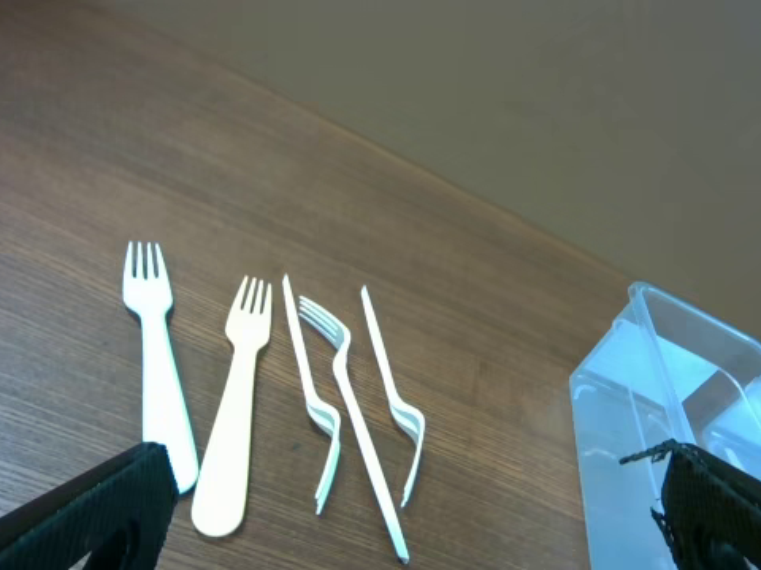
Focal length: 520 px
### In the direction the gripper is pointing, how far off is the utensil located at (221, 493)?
Looking down the gripper's axis, the fingertips are behind the utensil located at (221, 493) by 9.7 cm.

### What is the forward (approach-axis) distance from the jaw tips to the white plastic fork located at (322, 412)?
Looking down the gripper's axis, the fingertips are behind the white plastic fork located at (322, 412) by 15.7 cm.

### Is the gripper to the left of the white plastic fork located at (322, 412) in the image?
no

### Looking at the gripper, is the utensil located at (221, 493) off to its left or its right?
Aligning the TCP with the utensil located at (221, 493) requires a shift to the left.

